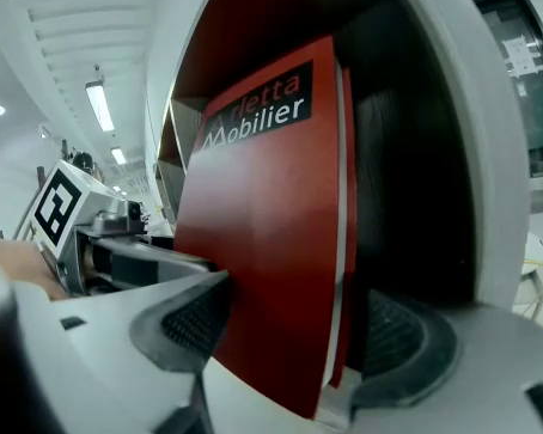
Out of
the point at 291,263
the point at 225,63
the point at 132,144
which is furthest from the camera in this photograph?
the point at 132,144

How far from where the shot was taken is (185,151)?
0.215 meters

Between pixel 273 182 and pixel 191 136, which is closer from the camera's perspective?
pixel 273 182

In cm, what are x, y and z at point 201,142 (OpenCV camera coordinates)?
(-6.1, -6.1, 14.1)

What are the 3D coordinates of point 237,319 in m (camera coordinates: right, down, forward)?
(-0.024, 0.071, 0.119)

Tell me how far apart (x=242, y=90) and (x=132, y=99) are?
3248mm

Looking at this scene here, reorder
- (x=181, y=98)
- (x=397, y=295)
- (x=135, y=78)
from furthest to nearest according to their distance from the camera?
(x=135, y=78)
(x=181, y=98)
(x=397, y=295)

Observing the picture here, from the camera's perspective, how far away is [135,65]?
1.430m

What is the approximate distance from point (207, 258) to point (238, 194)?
0.059 m

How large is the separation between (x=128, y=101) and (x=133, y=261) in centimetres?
330.3

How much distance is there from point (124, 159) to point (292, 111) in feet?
17.076

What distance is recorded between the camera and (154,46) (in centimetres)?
81.8

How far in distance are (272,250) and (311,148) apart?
0.064 m

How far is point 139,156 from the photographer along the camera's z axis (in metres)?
3.847

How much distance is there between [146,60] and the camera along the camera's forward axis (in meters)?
1.231

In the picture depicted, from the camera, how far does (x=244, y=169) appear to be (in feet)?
0.356

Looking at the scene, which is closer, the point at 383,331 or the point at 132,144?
the point at 383,331

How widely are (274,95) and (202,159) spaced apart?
7.6cm

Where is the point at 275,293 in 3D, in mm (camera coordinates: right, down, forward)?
(2, 42, 97)

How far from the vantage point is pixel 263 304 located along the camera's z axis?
0.334ft

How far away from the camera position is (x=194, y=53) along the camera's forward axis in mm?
127

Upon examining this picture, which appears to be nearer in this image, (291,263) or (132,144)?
(291,263)

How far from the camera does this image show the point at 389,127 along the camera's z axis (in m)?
0.130
